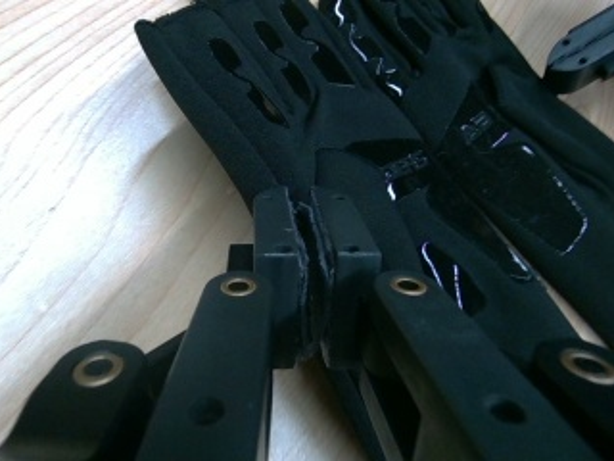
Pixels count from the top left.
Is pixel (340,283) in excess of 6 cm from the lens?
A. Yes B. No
A
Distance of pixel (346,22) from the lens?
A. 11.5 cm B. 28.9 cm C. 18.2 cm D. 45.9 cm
C
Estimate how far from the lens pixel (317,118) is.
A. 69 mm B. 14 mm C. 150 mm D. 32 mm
C
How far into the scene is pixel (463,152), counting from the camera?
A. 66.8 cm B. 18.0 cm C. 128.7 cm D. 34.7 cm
B
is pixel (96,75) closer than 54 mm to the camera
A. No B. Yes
A
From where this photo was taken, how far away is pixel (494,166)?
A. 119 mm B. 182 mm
B
